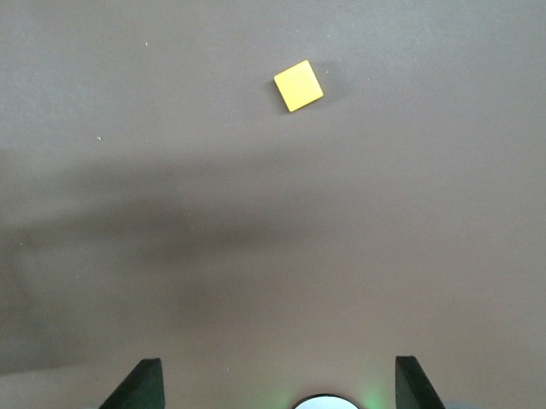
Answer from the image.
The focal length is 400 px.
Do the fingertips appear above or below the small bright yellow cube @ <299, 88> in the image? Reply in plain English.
The fingertips appear below the small bright yellow cube @ <299, 88> in the image.

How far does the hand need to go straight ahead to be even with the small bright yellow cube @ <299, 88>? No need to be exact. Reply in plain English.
Roughly 38 cm.

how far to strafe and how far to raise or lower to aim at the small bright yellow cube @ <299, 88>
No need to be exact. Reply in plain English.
Shift it 1 cm right and 19 cm up.

